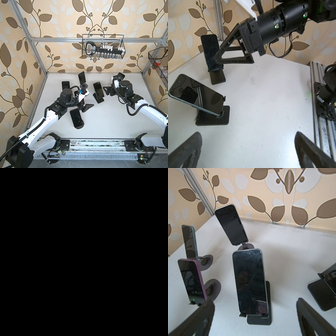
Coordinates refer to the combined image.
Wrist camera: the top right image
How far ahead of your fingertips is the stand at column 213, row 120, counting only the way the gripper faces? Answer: 18.6 centimeters ahead.
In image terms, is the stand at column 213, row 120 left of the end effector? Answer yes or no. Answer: yes
